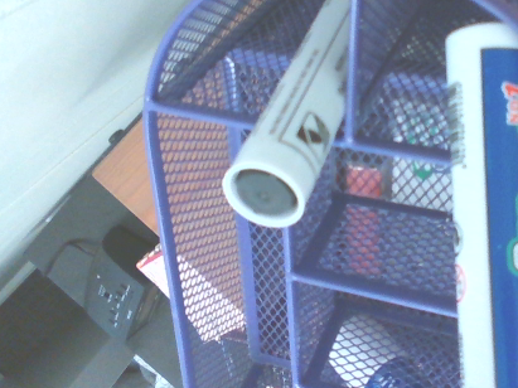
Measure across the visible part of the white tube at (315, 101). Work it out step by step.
Real size ≈ 1.6 cm
Endpoints: (280, 82), (343, 117)
Apparent size = √((343 - 280)² + (117 - 82)²) = 72 px
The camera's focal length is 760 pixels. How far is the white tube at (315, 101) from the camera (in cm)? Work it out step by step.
Distance = focal length · real size / apparent size = 760 · 1.6 / 72 = 16.9 cm
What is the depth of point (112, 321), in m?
0.85
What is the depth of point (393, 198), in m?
0.23
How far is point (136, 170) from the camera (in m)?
0.35
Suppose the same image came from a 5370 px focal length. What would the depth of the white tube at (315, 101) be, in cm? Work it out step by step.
Distance = focal length · real size / apparent size = 5370 · 1.6 / 72 = 119.3 cm
